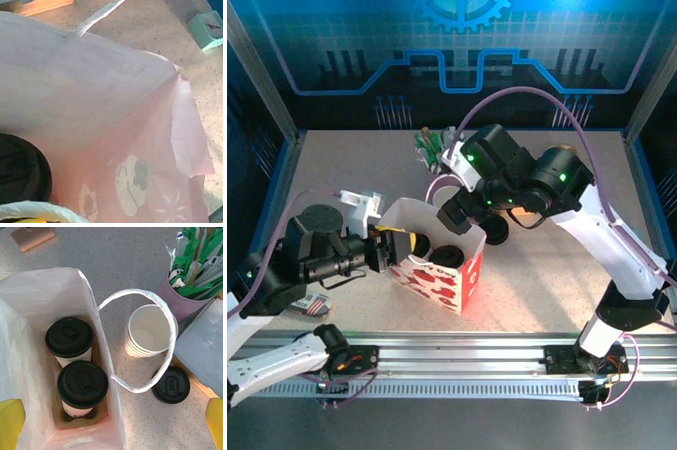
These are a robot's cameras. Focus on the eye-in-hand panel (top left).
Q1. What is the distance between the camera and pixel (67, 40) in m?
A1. 0.225 m

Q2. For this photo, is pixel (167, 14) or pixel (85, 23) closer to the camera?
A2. Pixel (85, 23)

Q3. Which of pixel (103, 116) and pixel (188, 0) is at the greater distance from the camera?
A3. Pixel (188, 0)

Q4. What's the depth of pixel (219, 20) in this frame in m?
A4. 0.733 m

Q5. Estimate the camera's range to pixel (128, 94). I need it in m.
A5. 0.276 m

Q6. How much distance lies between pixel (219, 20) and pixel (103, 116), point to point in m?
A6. 0.504 m

